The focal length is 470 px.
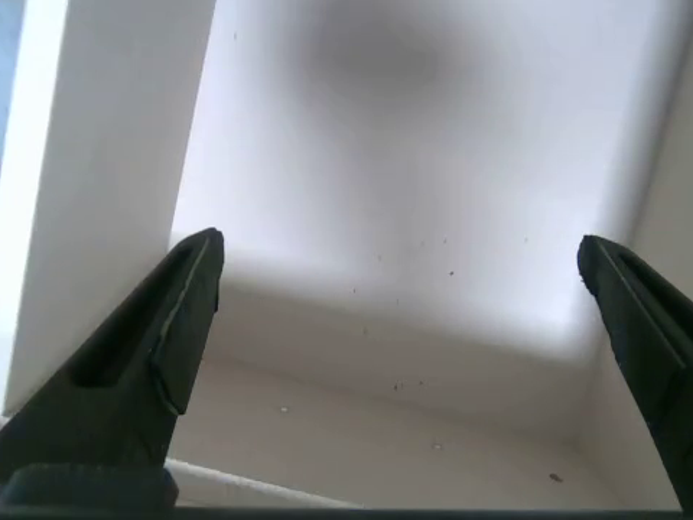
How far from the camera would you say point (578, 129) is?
31.7 cm

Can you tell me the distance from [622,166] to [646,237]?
0.057 meters

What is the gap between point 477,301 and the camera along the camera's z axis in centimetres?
33.9

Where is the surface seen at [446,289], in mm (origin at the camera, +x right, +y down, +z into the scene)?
(72, 21, 341)

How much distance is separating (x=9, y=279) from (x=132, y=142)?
97mm

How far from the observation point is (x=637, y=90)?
314 mm

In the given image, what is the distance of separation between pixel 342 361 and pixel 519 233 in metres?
0.158

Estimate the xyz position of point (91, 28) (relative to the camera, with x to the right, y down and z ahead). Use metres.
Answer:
(-0.113, -0.103, 0.216)

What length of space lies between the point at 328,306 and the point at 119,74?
7.64 inches

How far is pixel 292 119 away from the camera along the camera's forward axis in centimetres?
33.4

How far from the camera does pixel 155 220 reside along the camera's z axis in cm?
32.1

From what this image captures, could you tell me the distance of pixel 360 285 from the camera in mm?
346

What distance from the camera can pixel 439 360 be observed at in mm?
345

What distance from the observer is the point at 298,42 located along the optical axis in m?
0.326

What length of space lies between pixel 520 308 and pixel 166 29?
0.946ft

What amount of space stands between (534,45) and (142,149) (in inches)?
10.19

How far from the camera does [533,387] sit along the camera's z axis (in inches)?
13.24

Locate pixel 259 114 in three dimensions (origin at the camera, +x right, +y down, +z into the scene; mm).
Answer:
(-61, -102, 334)
